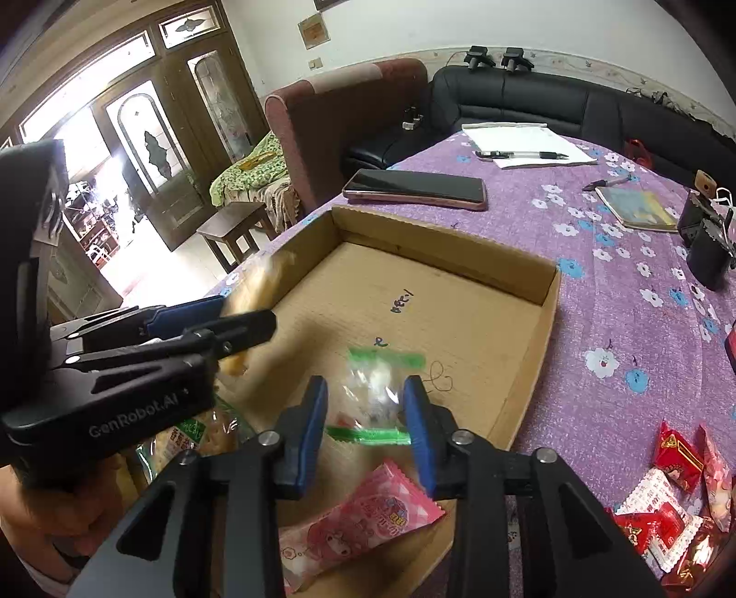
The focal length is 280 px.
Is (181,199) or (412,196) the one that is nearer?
(412,196)

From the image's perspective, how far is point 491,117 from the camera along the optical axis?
1.007 meters

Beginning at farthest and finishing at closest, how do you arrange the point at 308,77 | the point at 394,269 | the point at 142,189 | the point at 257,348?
the point at 142,189 → the point at 308,77 → the point at 394,269 → the point at 257,348

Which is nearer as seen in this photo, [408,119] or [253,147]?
[408,119]

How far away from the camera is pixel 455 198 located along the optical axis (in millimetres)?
272

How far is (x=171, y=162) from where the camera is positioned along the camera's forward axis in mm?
2041

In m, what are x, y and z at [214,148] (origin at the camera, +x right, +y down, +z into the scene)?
(-1.602, -1.698, 2.315)

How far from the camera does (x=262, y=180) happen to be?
1539 mm

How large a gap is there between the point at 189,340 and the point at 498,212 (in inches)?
11.30

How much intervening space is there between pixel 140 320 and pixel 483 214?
11.95 inches

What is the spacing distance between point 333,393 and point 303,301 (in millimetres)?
91

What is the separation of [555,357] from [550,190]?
0.236m

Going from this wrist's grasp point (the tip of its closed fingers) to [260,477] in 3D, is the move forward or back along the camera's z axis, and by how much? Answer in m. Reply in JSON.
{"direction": "back", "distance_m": 0.071}

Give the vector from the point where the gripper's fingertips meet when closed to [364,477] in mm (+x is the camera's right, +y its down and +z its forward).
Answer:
(-2, 53, 2)

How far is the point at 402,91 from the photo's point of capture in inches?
46.88

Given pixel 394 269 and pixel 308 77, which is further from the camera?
pixel 308 77

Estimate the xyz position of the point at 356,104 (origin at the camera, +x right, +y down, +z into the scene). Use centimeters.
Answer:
(-4.6, -96.7, 108.3)

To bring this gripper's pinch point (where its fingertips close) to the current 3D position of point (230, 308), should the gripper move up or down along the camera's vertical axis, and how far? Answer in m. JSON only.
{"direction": "up", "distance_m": 0.037}

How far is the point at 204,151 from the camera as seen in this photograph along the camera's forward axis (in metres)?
2.248

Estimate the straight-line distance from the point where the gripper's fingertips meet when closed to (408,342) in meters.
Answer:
0.061

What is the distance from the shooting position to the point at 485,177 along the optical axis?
0.311 meters

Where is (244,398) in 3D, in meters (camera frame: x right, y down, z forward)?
(-0.086, 0.063, 0.180)

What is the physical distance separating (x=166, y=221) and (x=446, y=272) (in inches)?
121.39

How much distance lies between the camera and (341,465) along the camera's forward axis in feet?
0.456

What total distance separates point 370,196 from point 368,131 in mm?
1180

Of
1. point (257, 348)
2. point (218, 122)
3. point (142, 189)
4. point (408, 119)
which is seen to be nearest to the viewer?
point (257, 348)

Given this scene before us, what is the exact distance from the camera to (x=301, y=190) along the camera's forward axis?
1285 millimetres
